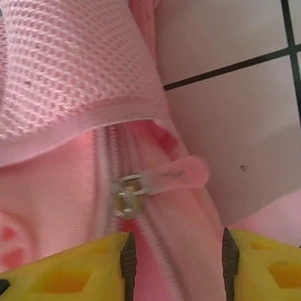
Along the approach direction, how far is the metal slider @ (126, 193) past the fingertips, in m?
Only counting the approach direction, the metal slider @ (126, 193) is forward of the fingertip plane by 0.04 m.
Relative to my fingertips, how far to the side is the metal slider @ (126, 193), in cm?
In the left-right direction, the metal slider @ (126, 193) is displaced from the claw by 2 cm left.
